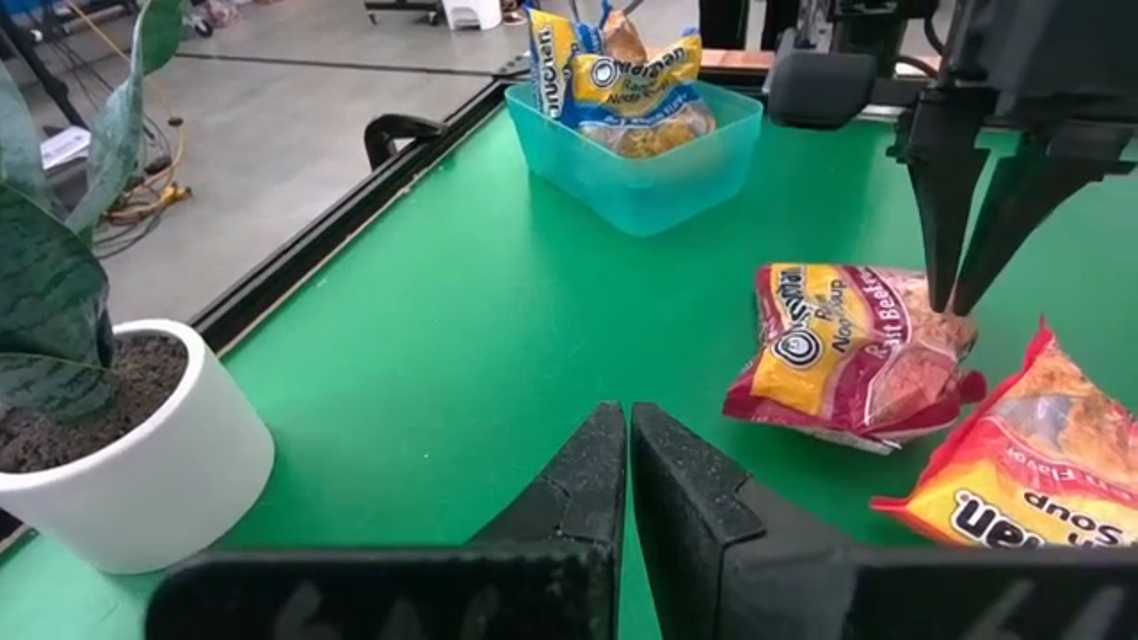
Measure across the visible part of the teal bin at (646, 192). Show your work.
Physical size ≈ 18.3 cm
Edge pixels: (527, 160), (751, 158)
Apparent size = √((751 - 527)² + (160 - 158)²) = 224 px
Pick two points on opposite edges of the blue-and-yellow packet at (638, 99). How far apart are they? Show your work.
Physical size ≈ 10.3 cm
Edge pixels: (561, 116), (694, 88)
Apparent size = √((694 - 561)² + (116 - 88)²) = 136 px
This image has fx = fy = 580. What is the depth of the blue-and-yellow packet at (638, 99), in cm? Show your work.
Distance from the camera = focal length × physical size / apparent size = 580 × 10.3 / 136 = 43.9 cm
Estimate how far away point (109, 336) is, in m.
0.245
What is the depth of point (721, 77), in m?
0.608
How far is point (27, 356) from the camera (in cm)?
20.5
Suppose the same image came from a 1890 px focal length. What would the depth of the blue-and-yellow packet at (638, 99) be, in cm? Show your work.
Distance from the camera = focal length × physical size / apparent size = 1890 × 10.3 / 136 = 143.1 cm
